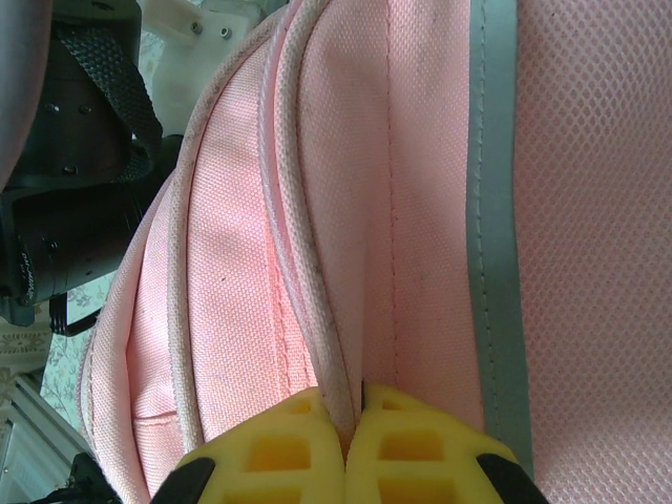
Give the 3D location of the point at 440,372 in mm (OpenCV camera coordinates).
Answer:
(23, 27, 93)

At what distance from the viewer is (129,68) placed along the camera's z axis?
0.129m

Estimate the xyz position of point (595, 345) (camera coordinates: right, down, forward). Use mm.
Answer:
(56, 20, 88)

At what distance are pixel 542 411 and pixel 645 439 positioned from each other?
0.073ft

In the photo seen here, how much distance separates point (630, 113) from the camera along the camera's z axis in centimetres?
8.1

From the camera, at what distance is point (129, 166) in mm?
157

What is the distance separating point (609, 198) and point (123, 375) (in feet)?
0.451

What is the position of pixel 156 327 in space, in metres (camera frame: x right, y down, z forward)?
(-0.053, 0.022, 0.120)

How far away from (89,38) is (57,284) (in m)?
0.098

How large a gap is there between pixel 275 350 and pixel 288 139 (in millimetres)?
47

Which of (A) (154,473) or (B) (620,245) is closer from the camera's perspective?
(B) (620,245)

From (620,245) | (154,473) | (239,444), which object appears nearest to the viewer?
(239,444)

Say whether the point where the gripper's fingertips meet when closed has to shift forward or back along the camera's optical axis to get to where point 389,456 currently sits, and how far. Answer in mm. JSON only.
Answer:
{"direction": "back", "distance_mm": 23}

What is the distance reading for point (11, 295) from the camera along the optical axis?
16.8 cm

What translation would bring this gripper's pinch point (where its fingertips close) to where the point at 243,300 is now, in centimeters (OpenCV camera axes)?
(-2.4, -2.4, 0.4)

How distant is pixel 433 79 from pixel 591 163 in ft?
0.123

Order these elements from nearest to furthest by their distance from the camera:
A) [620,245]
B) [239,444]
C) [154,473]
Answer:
[239,444] < [620,245] < [154,473]

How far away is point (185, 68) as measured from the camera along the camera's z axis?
22.0 cm

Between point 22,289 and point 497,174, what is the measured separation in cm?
18.2

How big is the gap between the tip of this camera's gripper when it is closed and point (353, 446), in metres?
0.029

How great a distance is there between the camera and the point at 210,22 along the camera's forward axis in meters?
0.214

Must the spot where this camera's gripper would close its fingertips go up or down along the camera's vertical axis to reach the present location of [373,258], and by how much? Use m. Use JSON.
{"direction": "up", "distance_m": 0.034}

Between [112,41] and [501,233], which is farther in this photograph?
[112,41]

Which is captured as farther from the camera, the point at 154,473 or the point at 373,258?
the point at 154,473

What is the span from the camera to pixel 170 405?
118 millimetres

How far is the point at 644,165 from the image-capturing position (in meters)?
0.084

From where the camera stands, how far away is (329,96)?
3.23 inches
